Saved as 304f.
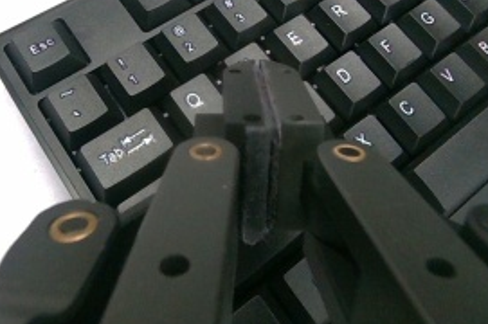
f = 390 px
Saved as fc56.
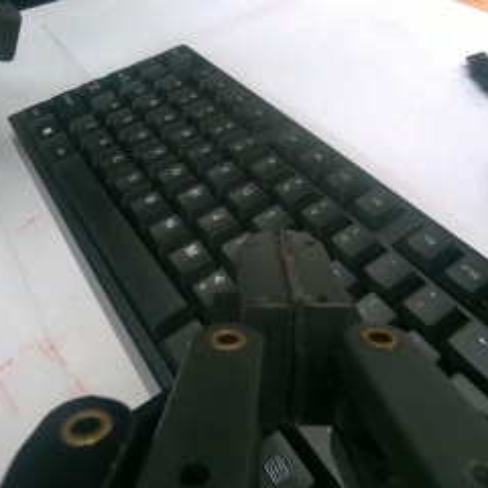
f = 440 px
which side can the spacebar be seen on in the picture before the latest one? right
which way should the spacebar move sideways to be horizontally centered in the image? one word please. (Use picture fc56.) right
